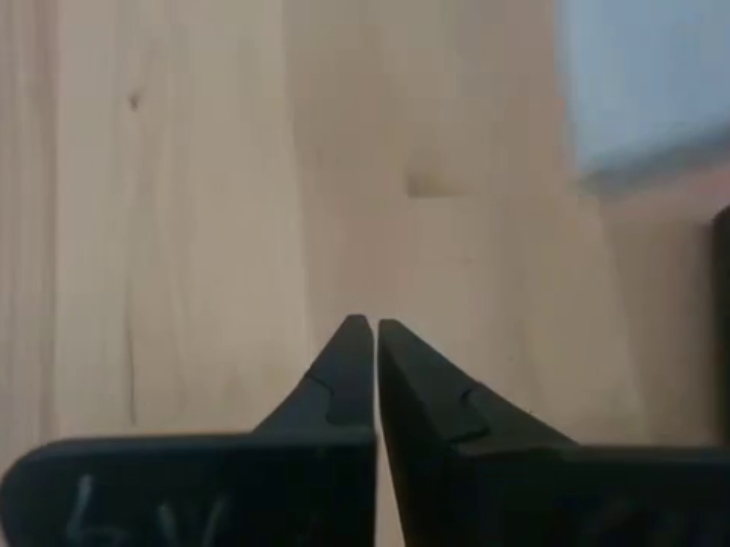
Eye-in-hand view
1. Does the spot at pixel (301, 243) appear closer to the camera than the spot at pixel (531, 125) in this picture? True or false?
true
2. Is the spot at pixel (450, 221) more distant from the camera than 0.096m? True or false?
true
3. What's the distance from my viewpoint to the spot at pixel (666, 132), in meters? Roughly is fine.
0.26m
